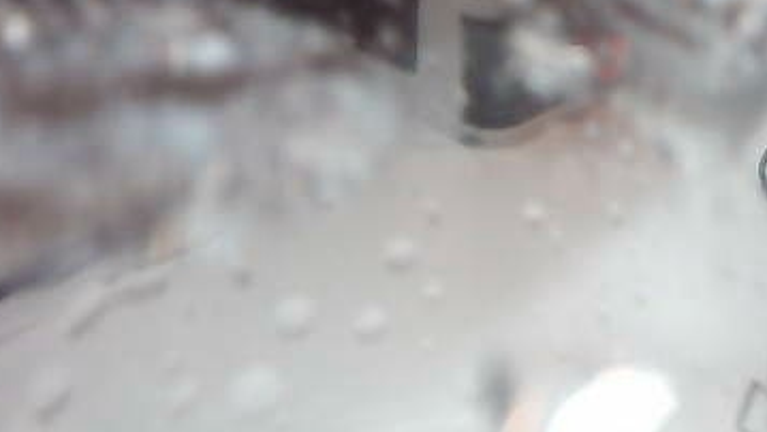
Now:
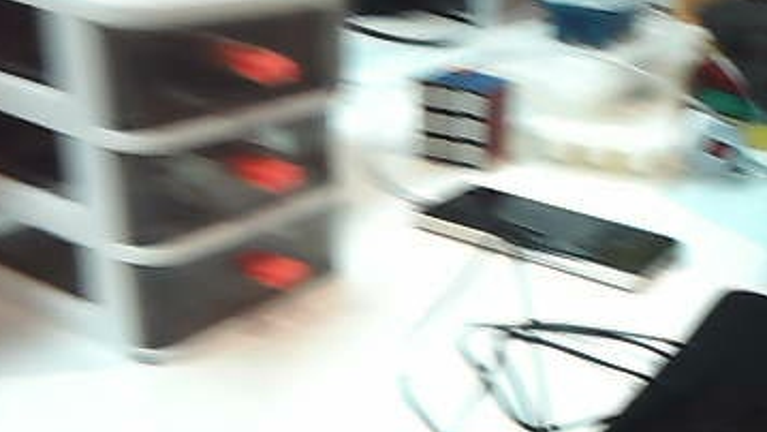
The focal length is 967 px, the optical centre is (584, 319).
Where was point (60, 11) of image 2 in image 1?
out of view
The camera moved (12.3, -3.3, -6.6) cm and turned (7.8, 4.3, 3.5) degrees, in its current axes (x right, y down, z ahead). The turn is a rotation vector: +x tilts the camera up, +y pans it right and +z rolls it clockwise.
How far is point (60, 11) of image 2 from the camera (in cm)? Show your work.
Same point in image 1: out of view, so can't triangulate
Estimated depth ~ 37.9 cm
